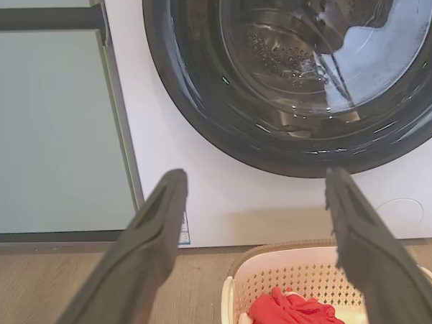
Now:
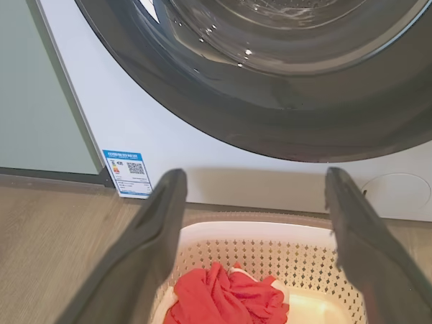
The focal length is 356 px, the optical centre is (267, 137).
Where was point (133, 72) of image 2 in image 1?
[203, 134]
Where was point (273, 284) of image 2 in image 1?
[319, 302]
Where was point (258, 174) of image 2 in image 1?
[288, 213]
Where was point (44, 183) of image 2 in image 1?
[71, 246]
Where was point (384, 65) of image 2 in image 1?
[395, 117]
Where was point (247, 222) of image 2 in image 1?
[297, 250]
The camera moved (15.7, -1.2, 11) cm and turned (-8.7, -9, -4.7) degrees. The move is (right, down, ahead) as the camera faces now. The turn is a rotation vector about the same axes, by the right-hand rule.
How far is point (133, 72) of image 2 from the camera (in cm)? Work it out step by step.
Match in image 1: (203, 134)
Lens distortion: small
With the camera's turn undone = (203, 134) rotated by (8.7, 9, 4.7) degrees = (262, 77)
Disparity in x = 262 - 133 = 129 px
Pixels from centre = 262 - 267 = -5 px
Depth = (focal length × move right - pixels from centre × move ahead) / disparity = (356 × 15.7 - (-5) × 11) / 129 = (5589.2 - (-55)) / 129 = 5644.2 / 129 = 43.8 cm
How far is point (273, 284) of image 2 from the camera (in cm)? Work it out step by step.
Match in image 1: (319, 302)
Lens distortion: small
With the camera's turn undone = (319, 302) rotated by (8.7, 9, 4.7) degrees = (362, 250)
Disparity in x = 362 - 273 = 89 px
Pixels from centre = 362 - 267 = 95 px
Depth = (focal length × move right - pixels from centre × move ahead) / disparity = (356 × 15.7 - 95 × 11) / 89 = (5589.2 - 1045) / 89 = 4544.2 / 89 = 51.1 cm
